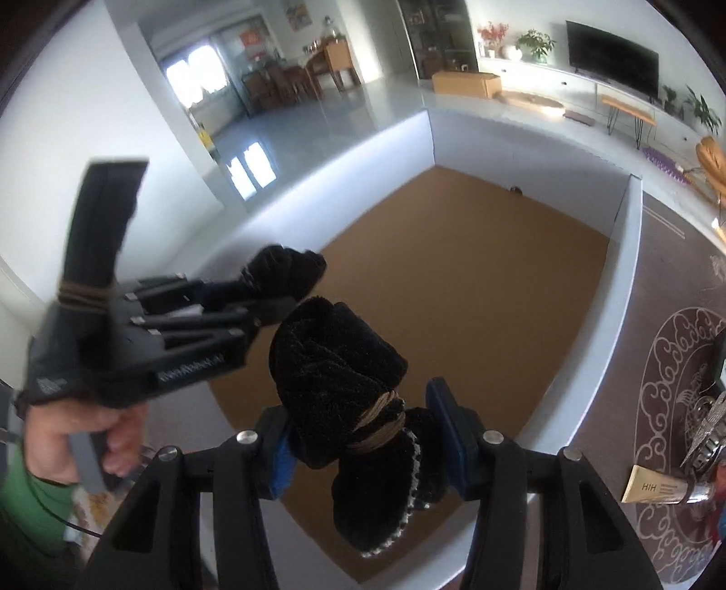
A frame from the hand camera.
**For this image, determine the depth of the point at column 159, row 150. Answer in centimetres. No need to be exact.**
approx. 106 cm

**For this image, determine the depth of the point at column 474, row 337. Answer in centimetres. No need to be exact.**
approx. 21 cm

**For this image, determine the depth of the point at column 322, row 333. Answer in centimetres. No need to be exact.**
approx. 11 cm

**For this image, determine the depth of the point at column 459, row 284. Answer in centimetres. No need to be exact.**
approx. 24 cm

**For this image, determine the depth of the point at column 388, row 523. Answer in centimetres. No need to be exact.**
approx. 7 cm

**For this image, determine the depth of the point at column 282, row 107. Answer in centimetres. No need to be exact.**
approx. 324 cm

